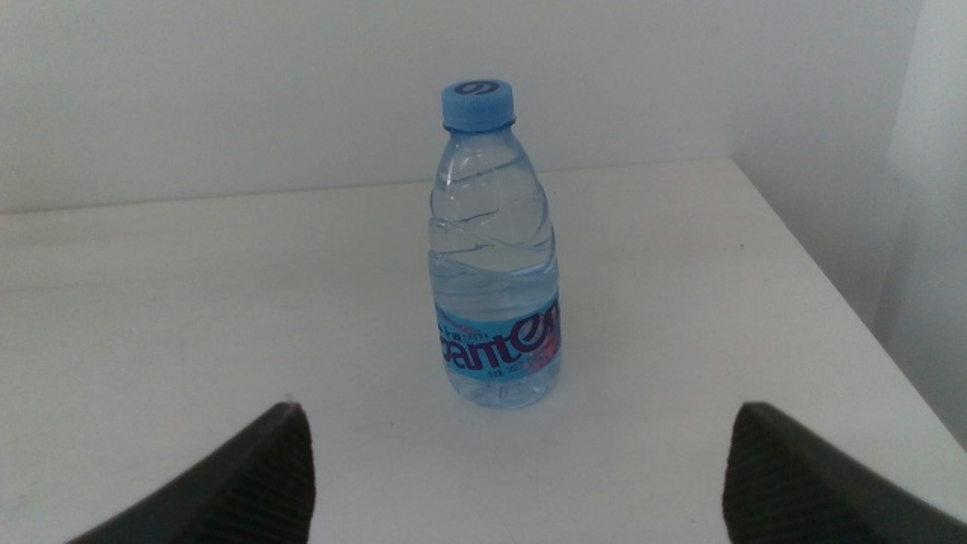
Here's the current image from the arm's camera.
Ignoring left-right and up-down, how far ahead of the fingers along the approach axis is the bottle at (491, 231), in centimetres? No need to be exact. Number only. 20
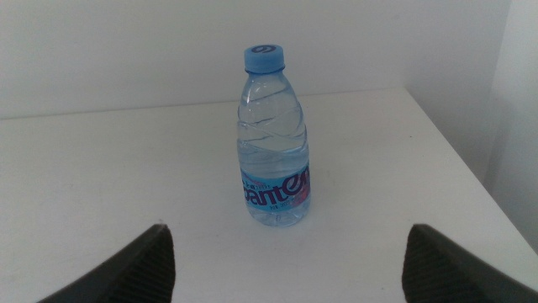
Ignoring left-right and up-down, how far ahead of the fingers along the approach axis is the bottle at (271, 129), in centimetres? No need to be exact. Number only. 20
